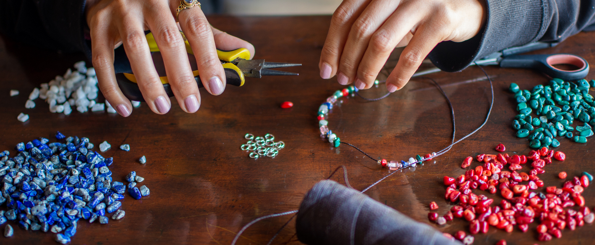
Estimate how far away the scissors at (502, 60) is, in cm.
58.8
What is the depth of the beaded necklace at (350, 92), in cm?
53.9
